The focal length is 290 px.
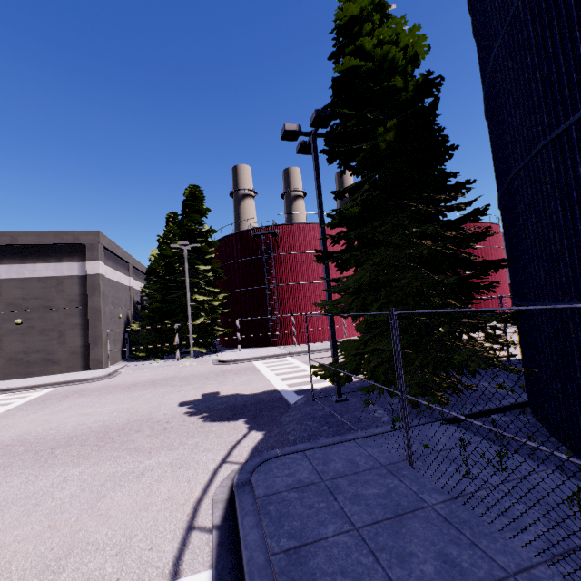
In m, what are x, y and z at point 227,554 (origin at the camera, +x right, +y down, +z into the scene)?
(-0.89, 3.72, 4.10)

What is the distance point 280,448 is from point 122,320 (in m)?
27.1

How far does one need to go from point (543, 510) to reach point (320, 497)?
3190 millimetres

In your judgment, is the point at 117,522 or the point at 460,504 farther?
the point at 117,522

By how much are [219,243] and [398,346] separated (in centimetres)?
2667

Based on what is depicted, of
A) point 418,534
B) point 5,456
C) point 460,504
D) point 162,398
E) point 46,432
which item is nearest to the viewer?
point 418,534

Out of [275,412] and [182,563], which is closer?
[182,563]

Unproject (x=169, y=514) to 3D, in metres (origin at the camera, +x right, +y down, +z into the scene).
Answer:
(-2.16, 3.99, 5.18)

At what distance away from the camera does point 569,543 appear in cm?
357

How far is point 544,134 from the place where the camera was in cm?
555

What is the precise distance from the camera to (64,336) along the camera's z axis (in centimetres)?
2220

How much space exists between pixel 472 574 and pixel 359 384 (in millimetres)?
9094

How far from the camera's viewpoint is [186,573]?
3934 mm

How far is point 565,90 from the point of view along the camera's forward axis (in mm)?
4996

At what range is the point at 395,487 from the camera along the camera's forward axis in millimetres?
4957

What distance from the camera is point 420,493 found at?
4.74m

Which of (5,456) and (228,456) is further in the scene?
(5,456)

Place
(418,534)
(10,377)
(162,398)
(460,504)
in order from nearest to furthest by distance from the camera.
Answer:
1. (418,534)
2. (460,504)
3. (162,398)
4. (10,377)

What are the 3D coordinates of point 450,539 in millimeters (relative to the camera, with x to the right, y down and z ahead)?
(2085, 3242, 3779)

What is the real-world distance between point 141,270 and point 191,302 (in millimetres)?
13922

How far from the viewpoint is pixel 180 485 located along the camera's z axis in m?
6.07

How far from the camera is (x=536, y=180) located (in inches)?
236

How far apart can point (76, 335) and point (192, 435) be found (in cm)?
1935
